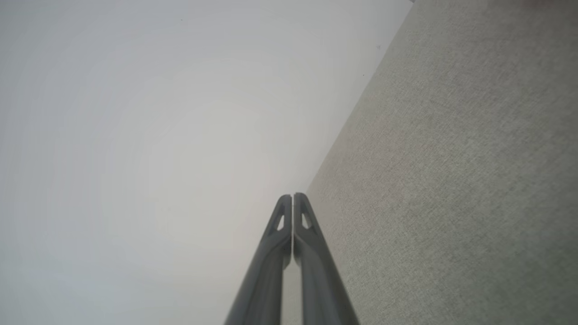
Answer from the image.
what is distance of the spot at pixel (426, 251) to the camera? about 180 millimetres
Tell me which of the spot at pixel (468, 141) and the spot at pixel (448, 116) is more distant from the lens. the spot at pixel (448, 116)
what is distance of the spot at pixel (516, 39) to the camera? about 168 millimetres
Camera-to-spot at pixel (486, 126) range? about 168 millimetres
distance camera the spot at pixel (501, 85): about 168 millimetres
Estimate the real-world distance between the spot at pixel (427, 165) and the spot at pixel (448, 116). about 50 millimetres
